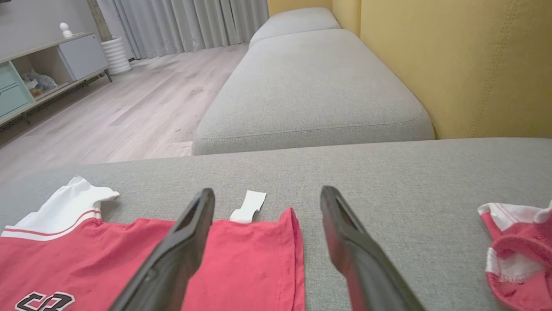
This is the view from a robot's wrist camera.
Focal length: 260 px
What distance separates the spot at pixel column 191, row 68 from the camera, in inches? roughly 105.5 in
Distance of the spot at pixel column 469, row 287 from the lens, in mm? roughly 209 mm
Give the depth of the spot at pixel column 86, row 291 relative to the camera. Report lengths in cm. roughly 23.9 cm
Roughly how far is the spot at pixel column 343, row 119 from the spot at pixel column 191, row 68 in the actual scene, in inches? roughly 96.9 in
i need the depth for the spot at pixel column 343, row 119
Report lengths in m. roughly 0.574 m
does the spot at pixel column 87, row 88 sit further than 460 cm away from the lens no
